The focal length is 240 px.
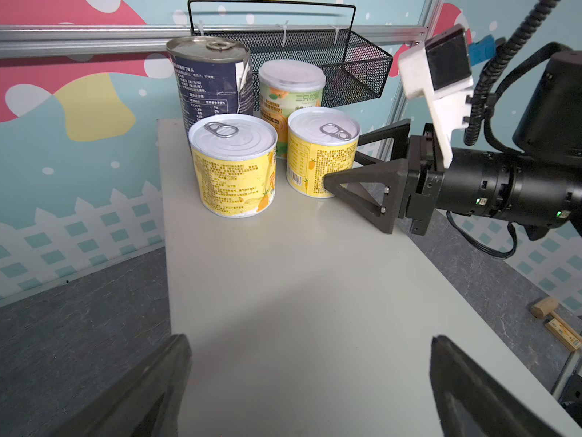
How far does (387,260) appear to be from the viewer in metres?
0.211

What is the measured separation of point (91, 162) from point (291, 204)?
1.512 feet

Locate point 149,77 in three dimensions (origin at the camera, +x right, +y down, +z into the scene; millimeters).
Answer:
(-258, -242, 461)

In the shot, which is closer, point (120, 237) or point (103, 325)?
point (103, 325)

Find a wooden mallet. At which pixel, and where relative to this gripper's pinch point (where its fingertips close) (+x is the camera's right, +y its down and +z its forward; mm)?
[544,307], offset (610, 154, 458)

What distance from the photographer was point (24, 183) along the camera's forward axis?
1.523ft

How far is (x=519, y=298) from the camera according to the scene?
23.22 inches

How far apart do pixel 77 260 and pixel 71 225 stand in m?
0.094

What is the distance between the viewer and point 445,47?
151 millimetres

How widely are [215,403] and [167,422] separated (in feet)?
0.187

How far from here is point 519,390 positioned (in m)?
0.147

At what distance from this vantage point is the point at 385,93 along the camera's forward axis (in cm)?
79.3

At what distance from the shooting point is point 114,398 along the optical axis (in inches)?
2.74

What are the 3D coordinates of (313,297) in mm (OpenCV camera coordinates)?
(18, 55, 185)

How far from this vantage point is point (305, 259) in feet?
0.682

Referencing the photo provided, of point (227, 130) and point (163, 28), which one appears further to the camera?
point (163, 28)

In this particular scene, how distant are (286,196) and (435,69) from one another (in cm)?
16.4

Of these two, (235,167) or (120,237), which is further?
(120,237)
